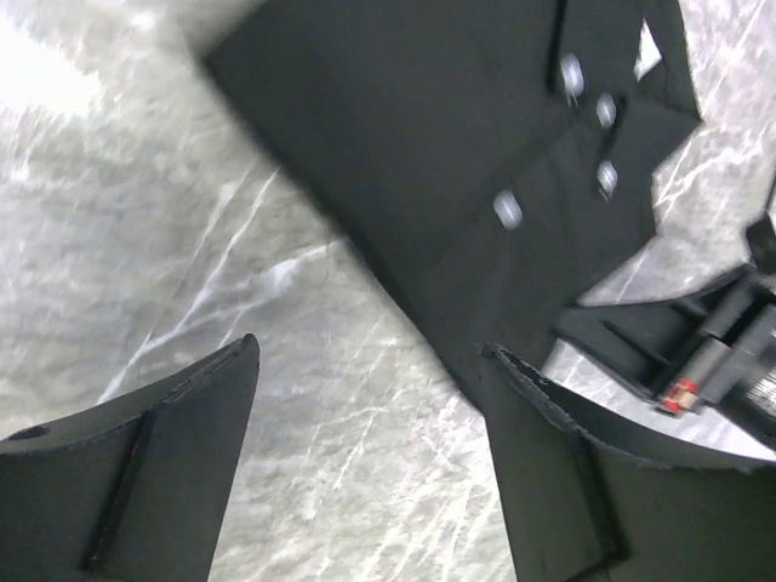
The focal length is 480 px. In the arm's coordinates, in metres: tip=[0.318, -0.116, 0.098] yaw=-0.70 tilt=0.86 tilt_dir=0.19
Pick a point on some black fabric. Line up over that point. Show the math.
Black fabric: pixel (410, 109)
Going straight down, the gripper lands at: (263, 293)
Offset right in the image ≈ 0.062 m
Offset up in the image ≈ 0.082 m
Image right, in the arm's axes = (cos(yaw), sin(yaw)) = (cos(-0.70), sin(-0.70)) = (0.765, -0.644)
Image up, in the arm's axes = (-sin(yaw), cos(yaw)) = (0.644, 0.765)
Move = offset right × image right + offset up × image up = 0.062 × (0.765, -0.644) + 0.082 × (0.644, 0.765) = (0.100, 0.023) m
Target = tip + move = (0.318, -0.116) + (0.100, 0.023) = (0.418, -0.093) m
Length of the move = √(0.100² + 0.023²) = 0.103 m
Lined up already (within 0.02 m)? 0.103 ≥ 0.02, so no
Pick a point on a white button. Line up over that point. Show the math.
White button: pixel (570, 63)
Going straight down, the gripper lands at: (263, 293)
Offset right in the image ≈ 0.156 m
Offset up in the image ≈ 0.110 m
Image right, in the arm's axes = (cos(yaw), sin(yaw)) = (cos(-0.70), sin(-0.70)) = (0.765, -0.644)
Image up, in the arm's axes = (-sin(yaw), cos(yaw)) = (0.644, 0.765)
Move = offset right × image right + offset up × image up = 0.156 × (0.765, -0.644) + 0.110 × (0.644, 0.765) = (0.190, -0.016) m
Target = tip + move = (0.318, -0.116) + (0.190, -0.016) = (0.508, -0.132) m
Length of the move = √(0.190² + (-0.016)²) = 0.191 m
Lined up already (within 0.02 m)? 0.191 ≥ 0.02, so no
